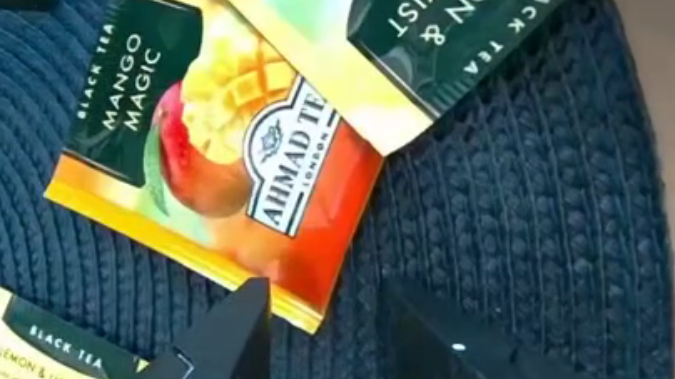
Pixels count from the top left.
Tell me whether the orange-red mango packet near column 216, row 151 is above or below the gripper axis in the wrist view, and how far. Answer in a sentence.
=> Move 2.8 cm up.
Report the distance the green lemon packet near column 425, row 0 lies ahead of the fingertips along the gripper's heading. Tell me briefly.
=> Close to 0.9 cm.
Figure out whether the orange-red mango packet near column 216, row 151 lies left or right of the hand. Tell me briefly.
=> Left, no doubt.
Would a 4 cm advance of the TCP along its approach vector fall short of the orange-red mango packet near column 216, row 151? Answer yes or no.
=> No
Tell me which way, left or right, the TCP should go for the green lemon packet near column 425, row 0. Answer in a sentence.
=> I'm going with right.
